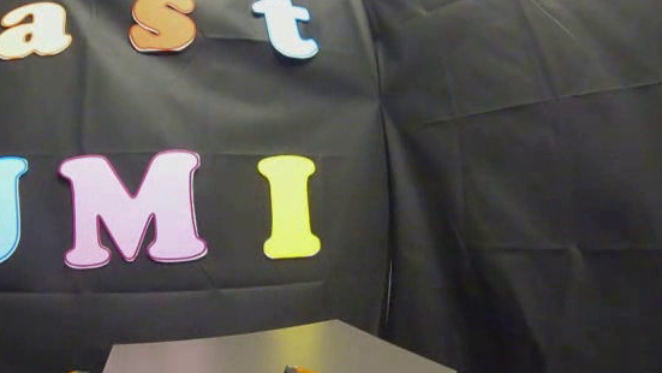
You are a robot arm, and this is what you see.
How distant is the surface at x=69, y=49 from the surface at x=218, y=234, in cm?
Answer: 70.7cm
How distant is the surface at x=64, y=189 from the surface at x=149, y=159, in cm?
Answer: 22.8cm
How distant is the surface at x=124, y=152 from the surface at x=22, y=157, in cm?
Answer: 26.4cm
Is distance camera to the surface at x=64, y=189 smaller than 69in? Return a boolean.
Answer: true
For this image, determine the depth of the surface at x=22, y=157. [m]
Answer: 0.729m
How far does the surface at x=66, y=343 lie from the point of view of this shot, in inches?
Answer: 27.3in
